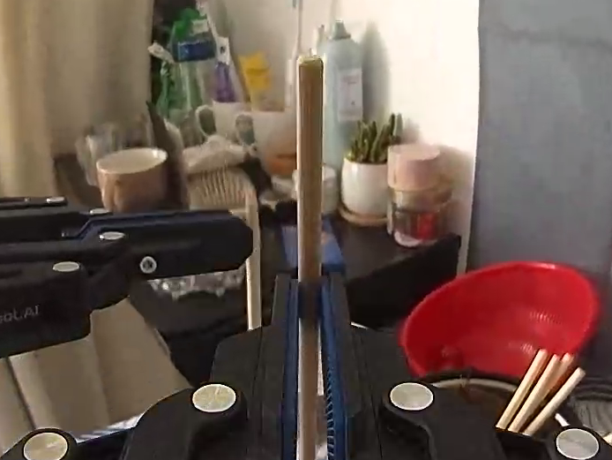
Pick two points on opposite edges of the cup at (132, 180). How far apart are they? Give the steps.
Physical size ≈ 8.7 cm
Endpoints: (98, 180), (166, 180)
Size in the image = 166 − 98 = 68 px
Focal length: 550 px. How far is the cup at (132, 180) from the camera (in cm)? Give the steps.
Depth = focal length × physical size ÷ size in the image = 550 × 8.7 ÷ 68 = 70.4 cm
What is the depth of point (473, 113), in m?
0.55
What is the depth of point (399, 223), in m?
0.59
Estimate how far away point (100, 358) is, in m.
1.10
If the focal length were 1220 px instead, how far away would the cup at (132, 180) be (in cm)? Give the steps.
Depth = focal length × physical size ÷ size in the image = 1220 × 8.7 ÷ 68 = 156.1 cm
